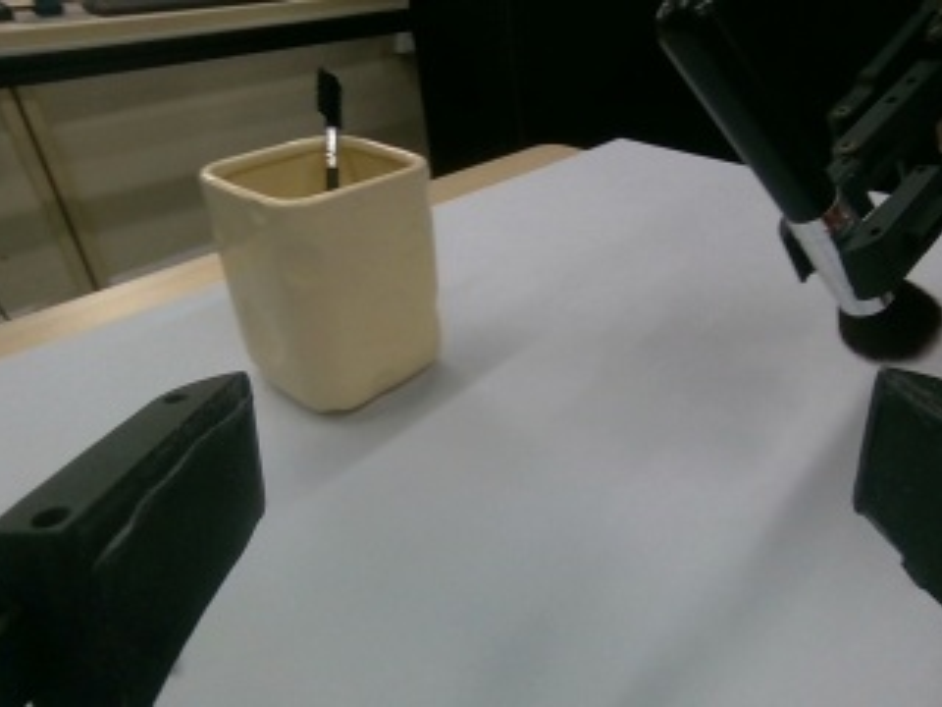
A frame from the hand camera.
### How far from the camera would you say the cream square cup is?
Somewhere near 0.262 m.

### how long is the cream square cup
My estimate is 0.133 m.

### Depth of the thick black makeup brush at pixel (752, 119) from the viewer?
Roughly 0.169 m from the viewpoint.

### Measure the width of the cream square cup from the image.
About 0.094 m across.

### How far does the camera sit from the thin black brush at pixel (331, 110)?
I'd say 0.313 m.

